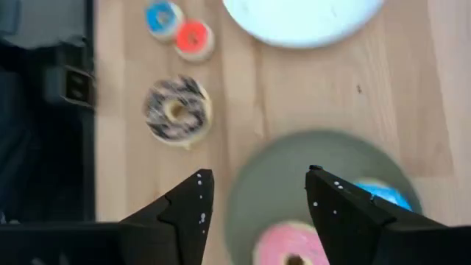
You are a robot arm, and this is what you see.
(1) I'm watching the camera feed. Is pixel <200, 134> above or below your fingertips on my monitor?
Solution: In the picture, pixel <200, 134> is above the fingertips.
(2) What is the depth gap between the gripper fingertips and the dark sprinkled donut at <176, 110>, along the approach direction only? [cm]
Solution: Looks like 16.8 centimeters.
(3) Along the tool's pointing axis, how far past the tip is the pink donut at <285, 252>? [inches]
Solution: Still 3.2 inches.
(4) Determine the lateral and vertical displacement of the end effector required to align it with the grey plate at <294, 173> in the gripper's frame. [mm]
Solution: It's 54 millimeters right and 79 millimeters down in the gripper's frame.
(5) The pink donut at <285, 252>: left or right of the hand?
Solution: Right!
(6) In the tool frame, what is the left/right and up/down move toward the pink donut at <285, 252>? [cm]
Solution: The sideways and vertical offset from the gripper's axis to the pink donut at <285, 252> is 3.8 centimeters right and 13.6 centimeters down.
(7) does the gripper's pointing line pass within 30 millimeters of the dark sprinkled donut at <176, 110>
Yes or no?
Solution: no
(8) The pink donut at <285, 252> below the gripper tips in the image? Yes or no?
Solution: Yes.
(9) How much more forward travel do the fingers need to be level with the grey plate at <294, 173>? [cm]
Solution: Close to 13.7 centimeters.
